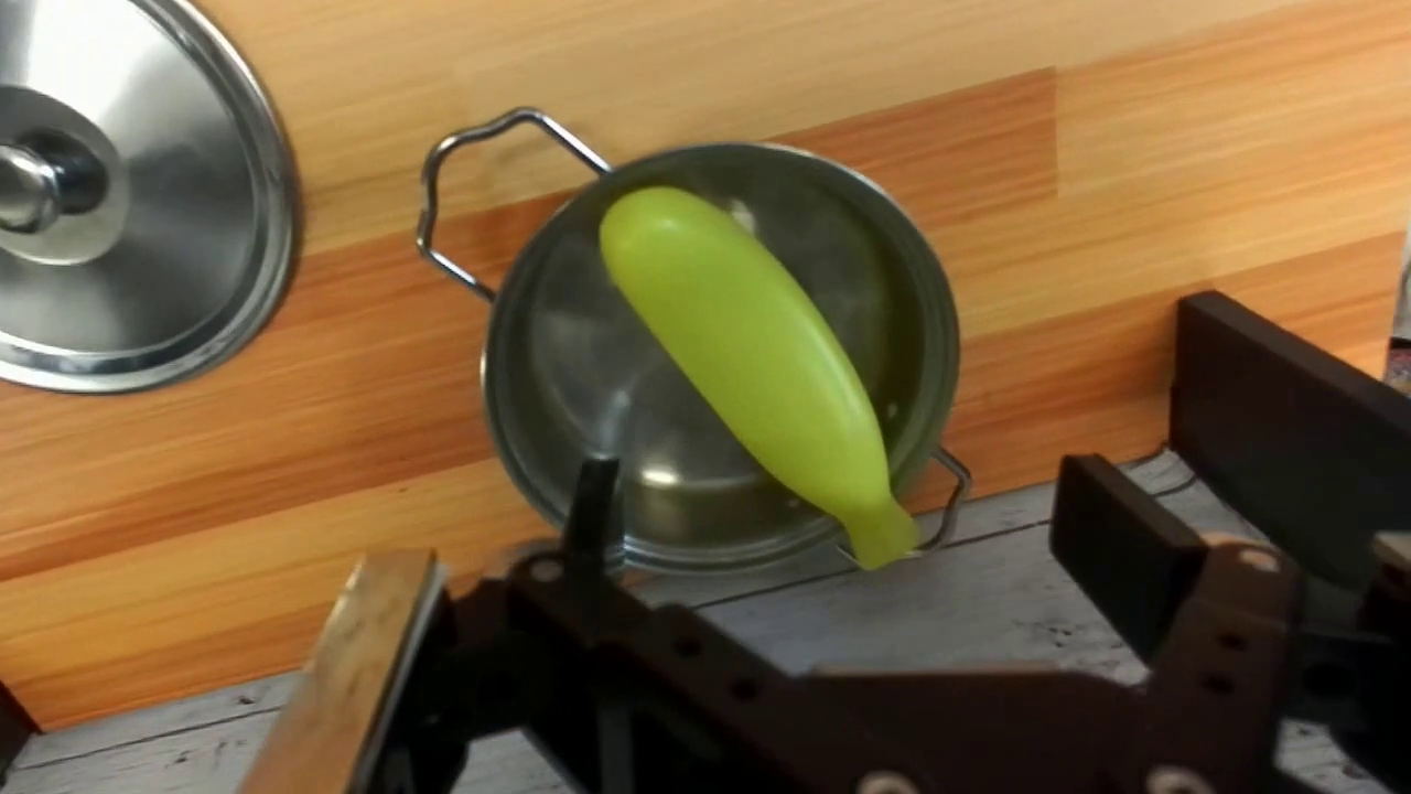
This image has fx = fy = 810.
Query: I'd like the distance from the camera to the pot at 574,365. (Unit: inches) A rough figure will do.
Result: approx. 8 in
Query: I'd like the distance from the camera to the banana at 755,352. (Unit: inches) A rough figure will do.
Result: approx. 7 in
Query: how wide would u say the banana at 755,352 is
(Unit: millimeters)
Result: approx. 30 mm
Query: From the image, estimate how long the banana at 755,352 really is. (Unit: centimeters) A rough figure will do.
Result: approx. 10 cm
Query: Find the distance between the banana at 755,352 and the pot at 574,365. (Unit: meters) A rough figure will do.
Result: approx. 0.05 m
